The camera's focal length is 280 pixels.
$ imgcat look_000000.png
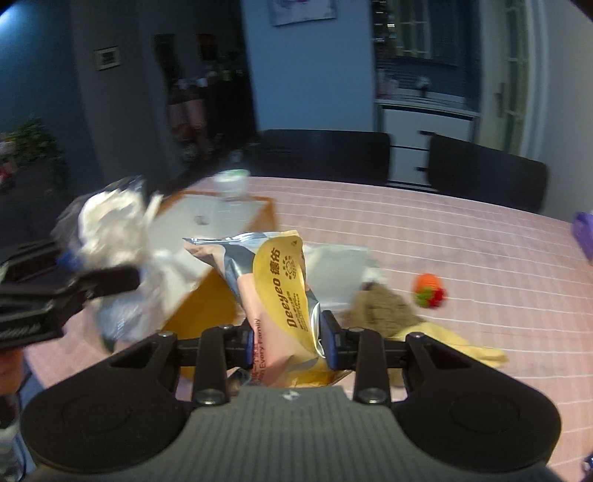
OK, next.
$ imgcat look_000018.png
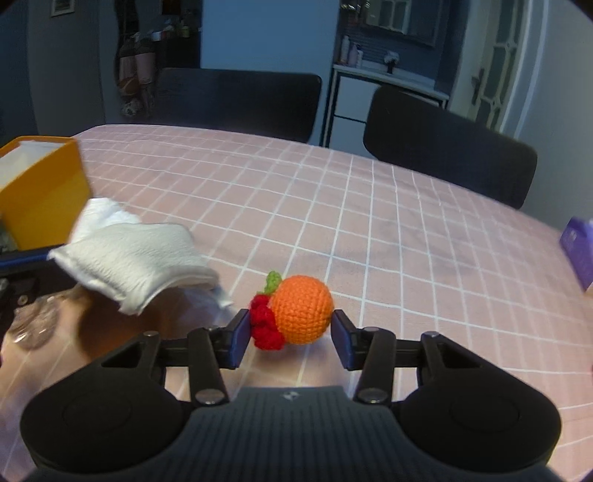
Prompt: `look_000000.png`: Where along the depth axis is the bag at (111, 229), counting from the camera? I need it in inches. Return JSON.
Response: {"answer_in": 6.5}

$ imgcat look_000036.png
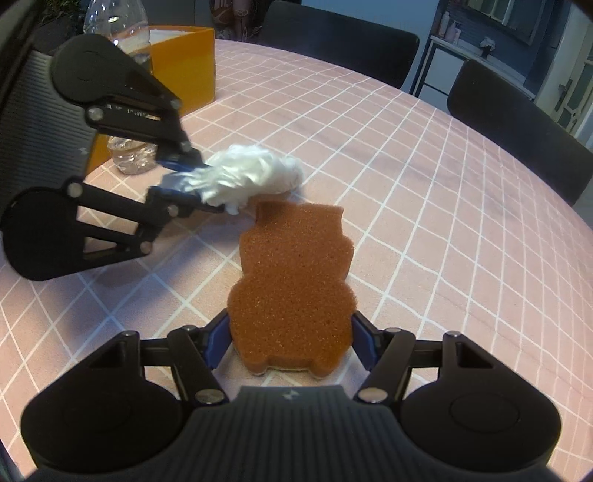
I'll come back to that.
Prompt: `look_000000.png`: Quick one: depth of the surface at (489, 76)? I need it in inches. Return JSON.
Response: {"answer_in": 47.4}

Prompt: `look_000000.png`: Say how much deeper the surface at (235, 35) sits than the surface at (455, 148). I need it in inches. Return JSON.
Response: {"answer_in": 91.8}

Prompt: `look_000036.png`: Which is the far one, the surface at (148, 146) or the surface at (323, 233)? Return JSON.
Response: {"answer": "surface at (148, 146)"}

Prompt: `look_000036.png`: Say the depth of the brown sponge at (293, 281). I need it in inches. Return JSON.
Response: {"answer_in": 5.6}

